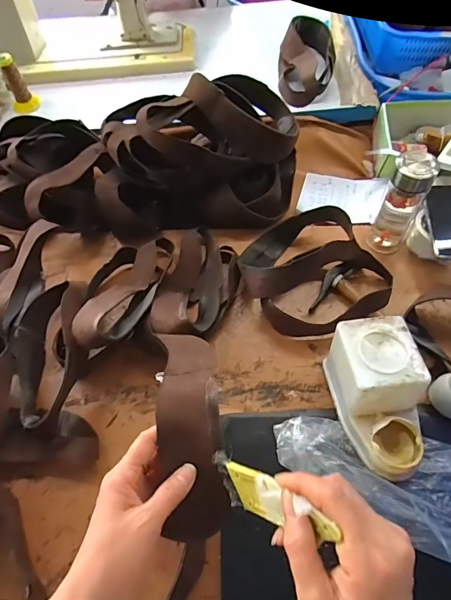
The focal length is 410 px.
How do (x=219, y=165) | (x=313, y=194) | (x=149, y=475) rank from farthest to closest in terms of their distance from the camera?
(x=313, y=194) > (x=219, y=165) > (x=149, y=475)

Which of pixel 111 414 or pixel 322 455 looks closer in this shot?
pixel 322 455

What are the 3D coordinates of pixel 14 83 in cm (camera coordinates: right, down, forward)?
(-46.8, -48.1, 90.5)

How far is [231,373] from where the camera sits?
690mm

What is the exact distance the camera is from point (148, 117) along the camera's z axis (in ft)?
2.376

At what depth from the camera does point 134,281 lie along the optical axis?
0.729 m

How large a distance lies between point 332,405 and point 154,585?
0.358 meters

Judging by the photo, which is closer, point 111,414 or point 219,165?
point 111,414

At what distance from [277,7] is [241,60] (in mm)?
210

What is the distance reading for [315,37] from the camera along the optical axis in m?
0.947

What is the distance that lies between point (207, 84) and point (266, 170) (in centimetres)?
19.4

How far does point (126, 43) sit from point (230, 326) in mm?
784

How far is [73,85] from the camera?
3.194 ft

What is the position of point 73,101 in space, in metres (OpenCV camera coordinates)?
(-0.366, -0.476, 0.980)

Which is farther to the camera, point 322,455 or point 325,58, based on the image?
point 325,58

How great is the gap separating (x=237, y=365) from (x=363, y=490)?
263mm

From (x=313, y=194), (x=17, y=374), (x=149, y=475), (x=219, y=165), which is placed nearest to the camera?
(x=149, y=475)

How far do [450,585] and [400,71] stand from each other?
1118 mm

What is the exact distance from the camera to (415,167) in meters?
0.639

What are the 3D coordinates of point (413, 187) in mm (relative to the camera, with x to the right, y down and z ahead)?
(306, -183, 660)

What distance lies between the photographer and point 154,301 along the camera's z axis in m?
0.686

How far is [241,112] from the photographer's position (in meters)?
0.718

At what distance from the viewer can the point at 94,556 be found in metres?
0.298
